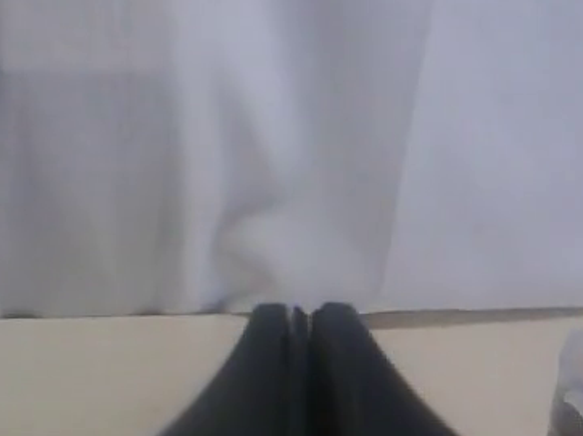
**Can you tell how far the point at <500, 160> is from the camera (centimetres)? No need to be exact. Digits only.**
67

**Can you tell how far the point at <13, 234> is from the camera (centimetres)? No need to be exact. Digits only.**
66

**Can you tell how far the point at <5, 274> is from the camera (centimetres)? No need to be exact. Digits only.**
68

